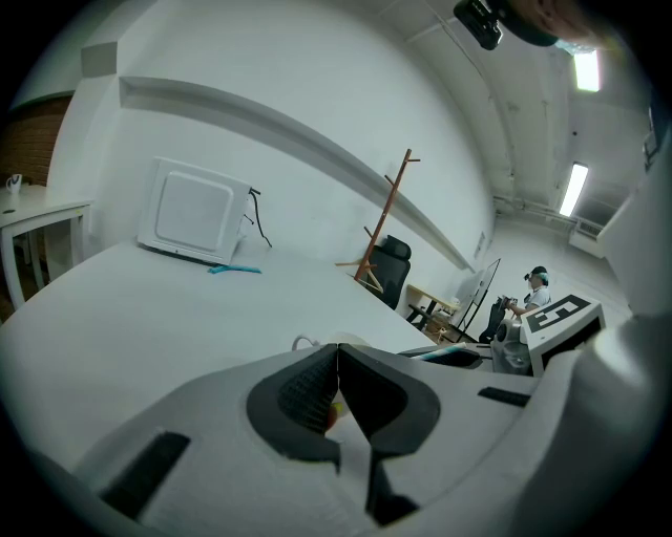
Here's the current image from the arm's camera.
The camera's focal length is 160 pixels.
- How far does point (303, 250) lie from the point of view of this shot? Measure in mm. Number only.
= 1112
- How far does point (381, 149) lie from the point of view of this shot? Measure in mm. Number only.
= 969
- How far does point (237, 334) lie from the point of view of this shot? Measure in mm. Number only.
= 234
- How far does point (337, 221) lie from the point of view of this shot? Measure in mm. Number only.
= 1162
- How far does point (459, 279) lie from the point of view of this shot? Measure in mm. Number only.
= 2720
